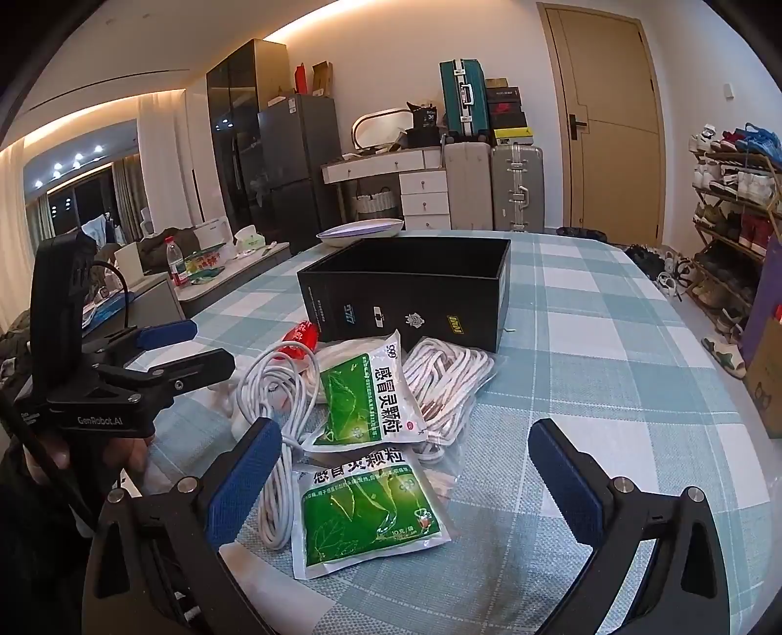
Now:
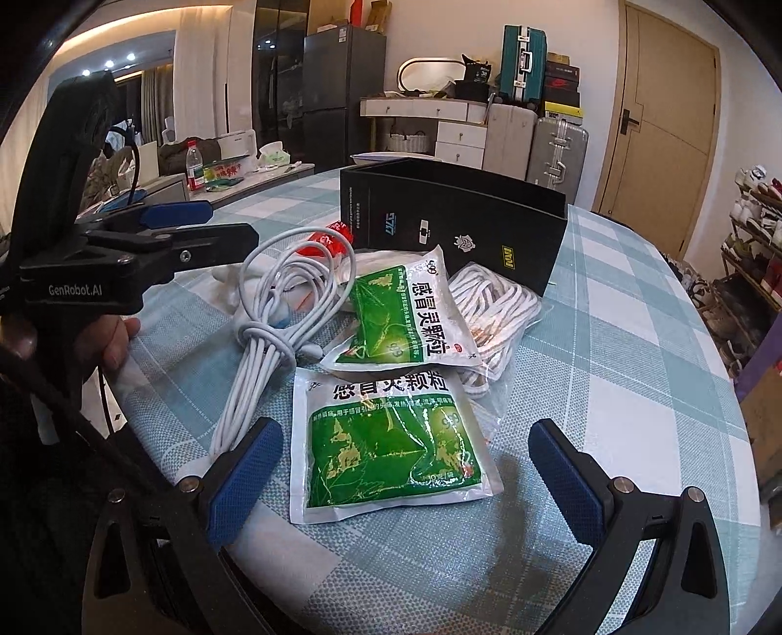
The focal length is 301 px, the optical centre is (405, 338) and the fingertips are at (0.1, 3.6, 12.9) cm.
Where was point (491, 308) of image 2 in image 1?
[443, 378]
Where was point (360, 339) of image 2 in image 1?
[330, 426]
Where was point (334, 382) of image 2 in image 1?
[313, 469]
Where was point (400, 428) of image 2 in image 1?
[365, 498]
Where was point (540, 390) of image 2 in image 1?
[498, 442]
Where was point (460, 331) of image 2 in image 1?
[413, 410]
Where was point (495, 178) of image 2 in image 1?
[439, 245]
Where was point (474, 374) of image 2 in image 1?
[428, 443]
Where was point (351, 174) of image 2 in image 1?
[307, 275]
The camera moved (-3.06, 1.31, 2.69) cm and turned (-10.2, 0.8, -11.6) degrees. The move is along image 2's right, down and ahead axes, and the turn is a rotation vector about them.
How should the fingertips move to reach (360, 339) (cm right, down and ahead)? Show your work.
Same point in image 1: (330, 426)
Lens distortion: too large to triangulate
Depth by eye ≈ 13.8 cm
Right of the camera = (x - centre x) × depth / focal length = (360 - 405) × 13.8 / 301 = -2.1 cm
Down from the camera = (y - centre y) × depth / focal length = (339 - 338) × 13.8 / 301 = 0.0 cm
Offset = (right, down, depth) - fingertips = (-2.1, 0.0, 13.8) - (0.1, 3.6, 12.9) = (-2.2, -3.6, 0.9) cm
Would closing now pinch that exact spot? no
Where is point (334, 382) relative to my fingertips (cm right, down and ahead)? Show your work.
Same point in image 1: (313, 469)
Lens distortion: too large to triangulate
Depth by eye ≈ 12.4 cm
Right of the camera = (x - centre x) × depth / focal length = (334 - 405) × 12.4 / 301 = -2.9 cm
Down from the camera = (y - centre y) × depth / focal length = (382 - 338) × 12.4 / 301 = 1.8 cm
Offset = (right, down, depth) - fingertips = (-2.9, 1.8, 12.4) - (0.1, 3.6, 12.9) = (-3.0, -1.8, -0.5) cm
Would closing now pinch that exact spot? no
